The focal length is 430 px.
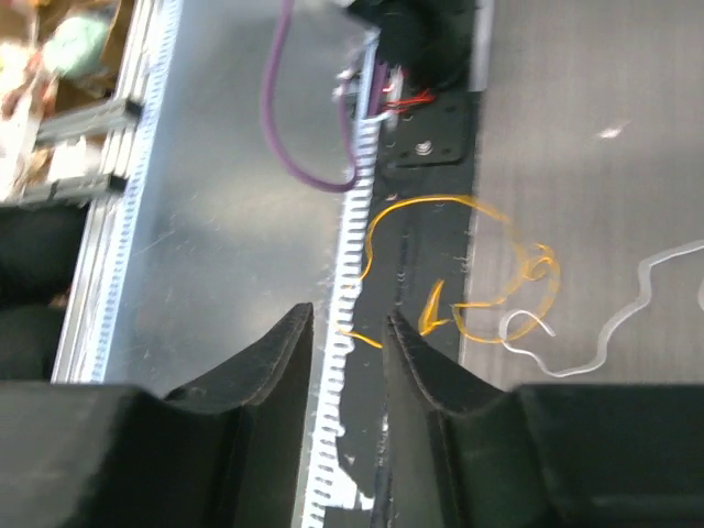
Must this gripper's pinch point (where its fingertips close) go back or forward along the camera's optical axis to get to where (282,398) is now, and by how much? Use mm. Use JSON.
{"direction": "back", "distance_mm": 68}

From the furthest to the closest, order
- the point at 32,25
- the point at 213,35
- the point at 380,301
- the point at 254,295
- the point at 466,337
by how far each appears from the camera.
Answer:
the point at 32,25 → the point at 213,35 → the point at 254,295 → the point at 380,301 → the point at 466,337

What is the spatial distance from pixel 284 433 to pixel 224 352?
0.414 meters

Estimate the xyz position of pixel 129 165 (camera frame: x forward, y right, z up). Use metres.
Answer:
(0.634, -0.333, 0.145)

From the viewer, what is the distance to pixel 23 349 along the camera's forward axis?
0.657 meters

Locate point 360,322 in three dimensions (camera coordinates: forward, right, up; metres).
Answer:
(0.397, 0.006, -0.055)

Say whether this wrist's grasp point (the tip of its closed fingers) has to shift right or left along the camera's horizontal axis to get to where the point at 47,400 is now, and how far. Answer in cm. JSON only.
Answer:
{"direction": "left", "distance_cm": 2.1}

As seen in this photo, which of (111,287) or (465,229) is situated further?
(111,287)

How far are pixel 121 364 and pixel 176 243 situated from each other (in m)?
0.174

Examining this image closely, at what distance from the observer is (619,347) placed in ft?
0.977

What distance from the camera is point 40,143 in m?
0.762

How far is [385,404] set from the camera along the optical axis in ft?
1.214

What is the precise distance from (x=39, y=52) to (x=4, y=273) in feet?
5.505

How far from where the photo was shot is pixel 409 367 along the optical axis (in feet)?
0.301

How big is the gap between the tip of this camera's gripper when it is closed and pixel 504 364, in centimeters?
22.7

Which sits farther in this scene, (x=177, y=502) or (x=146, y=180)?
(x=146, y=180)

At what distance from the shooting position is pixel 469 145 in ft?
1.248

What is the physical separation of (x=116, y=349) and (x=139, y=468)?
61.6cm

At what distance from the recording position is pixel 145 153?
2.032 feet

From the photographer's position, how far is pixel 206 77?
0.584 m

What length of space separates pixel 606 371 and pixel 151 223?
548mm

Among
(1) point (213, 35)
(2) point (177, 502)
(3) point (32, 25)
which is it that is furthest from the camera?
(3) point (32, 25)

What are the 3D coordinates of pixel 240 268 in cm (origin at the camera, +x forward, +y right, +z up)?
(48.5, -12.7, -0.6)

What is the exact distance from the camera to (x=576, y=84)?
1.136 feet

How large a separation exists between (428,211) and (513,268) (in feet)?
0.295

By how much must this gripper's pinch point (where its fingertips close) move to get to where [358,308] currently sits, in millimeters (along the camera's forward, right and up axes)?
(252, 7, -24)
